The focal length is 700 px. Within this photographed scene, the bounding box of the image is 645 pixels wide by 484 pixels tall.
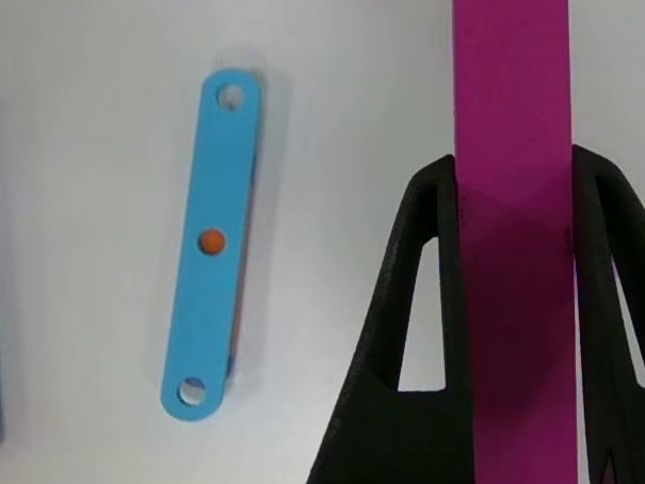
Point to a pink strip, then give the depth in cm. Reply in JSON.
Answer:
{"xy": [511, 29], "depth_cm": 12.0}

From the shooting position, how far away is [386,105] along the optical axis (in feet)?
0.83

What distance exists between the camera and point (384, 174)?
25.4 centimetres

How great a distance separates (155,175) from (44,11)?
0.234 ft

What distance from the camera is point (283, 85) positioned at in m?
0.26

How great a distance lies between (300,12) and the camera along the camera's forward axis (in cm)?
25.7

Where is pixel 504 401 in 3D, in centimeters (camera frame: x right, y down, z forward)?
(3.3, 2.9, 12.2)

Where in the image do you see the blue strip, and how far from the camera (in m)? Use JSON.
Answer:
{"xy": [211, 242], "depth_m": 0.252}

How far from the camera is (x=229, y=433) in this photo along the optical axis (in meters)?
0.26

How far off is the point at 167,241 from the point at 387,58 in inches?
4.05

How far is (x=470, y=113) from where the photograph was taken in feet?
0.40

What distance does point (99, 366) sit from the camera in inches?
10.41

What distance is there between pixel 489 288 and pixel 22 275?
0.646 feet

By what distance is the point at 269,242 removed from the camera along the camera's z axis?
25.8 cm

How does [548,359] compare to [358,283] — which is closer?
[548,359]

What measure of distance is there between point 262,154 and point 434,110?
6.4cm

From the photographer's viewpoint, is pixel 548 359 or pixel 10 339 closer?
pixel 548 359

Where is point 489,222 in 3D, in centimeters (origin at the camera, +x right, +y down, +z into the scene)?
(3.0, -0.3, 12.1)

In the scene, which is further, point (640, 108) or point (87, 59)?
point (87, 59)
